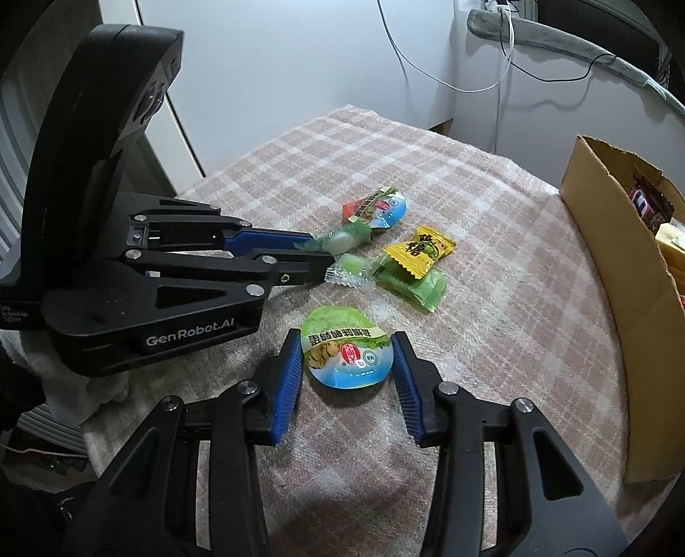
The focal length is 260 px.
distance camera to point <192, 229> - 12.3 centimetres.
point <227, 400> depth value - 6.9 centimetres.
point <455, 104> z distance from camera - 55.8 centimetres.
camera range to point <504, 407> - 6.8 centimetres.
